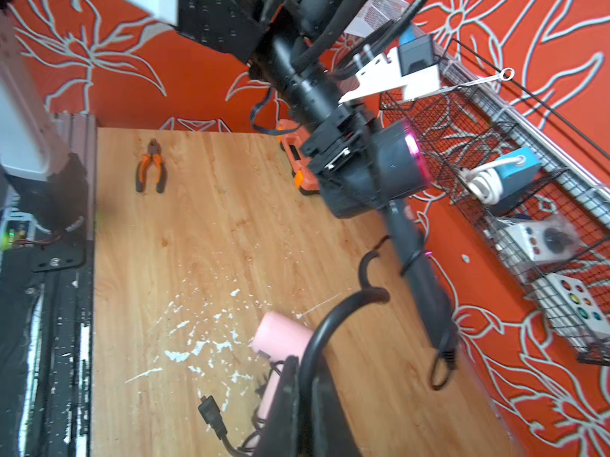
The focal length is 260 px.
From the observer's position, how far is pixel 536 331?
516 millimetres

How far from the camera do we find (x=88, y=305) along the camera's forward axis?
0.436 m

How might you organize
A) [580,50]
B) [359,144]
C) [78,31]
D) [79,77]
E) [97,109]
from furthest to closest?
[97,109] → [79,77] → [78,31] → [580,50] → [359,144]

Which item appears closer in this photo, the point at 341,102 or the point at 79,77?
the point at 341,102

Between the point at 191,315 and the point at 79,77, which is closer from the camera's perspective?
the point at 191,315

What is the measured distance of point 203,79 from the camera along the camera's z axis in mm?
694

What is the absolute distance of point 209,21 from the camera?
0.236 metres

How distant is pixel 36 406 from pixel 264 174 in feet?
1.933

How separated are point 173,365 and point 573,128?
0.744 meters

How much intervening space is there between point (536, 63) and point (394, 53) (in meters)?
0.416

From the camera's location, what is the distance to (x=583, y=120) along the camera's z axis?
0.416 meters

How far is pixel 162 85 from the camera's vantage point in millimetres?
666

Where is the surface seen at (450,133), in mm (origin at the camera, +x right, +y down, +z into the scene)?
(350, -214, 607)

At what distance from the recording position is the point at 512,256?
39.6cm

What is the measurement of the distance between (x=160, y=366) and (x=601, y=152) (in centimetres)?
76.7

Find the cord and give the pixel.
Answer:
(327, 321)

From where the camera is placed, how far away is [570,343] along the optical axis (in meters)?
0.365

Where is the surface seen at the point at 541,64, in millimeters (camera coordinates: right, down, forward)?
(422, -272, 448)
